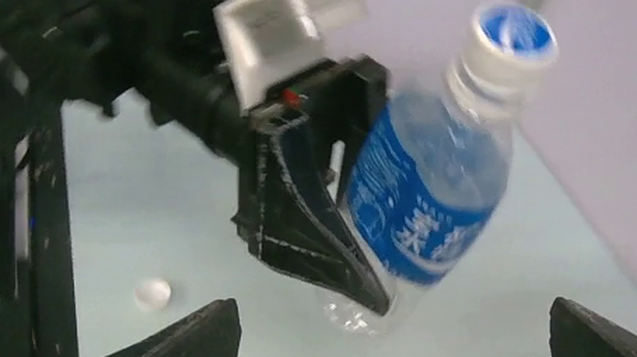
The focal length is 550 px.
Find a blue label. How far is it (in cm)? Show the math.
Position in the image: (416, 235)
Endpoints: (357, 161), (461, 257)
Apparent size = sqrt((461 - 357)**2 + (257 - 161)**2) = 142 px
True size ~ 6.4 cm
Distance = focal length * true size / apparent size = 550 * 6.4 / 142 = 24.8 cm
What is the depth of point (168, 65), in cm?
30.2
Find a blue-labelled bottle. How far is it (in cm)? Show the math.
Position in the image: (429, 177)
Endpoints: (370, 136), (500, 201)
Apparent size = sqrt((500 - 370)**2 + (201 - 136)**2) = 145 px
True size ~ 6.1 cm
Distance = focal length * true size / apparent size = 550 * 6.1 / 145 = 23.1 cm
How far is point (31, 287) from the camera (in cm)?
46.4
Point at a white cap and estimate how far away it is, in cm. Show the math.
Position in the image: (510, 46)
Endpoints: (489, 94), (527, 7)
Apparent size = sqrt((527 - 489)**2 + (94 - 7)**2) = 95 px
True size ~ 3.1 cm
Distance = focal length * true size / apparent size = 550 * 3.1 / 95 = 17.9 cm
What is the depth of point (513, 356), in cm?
60.2
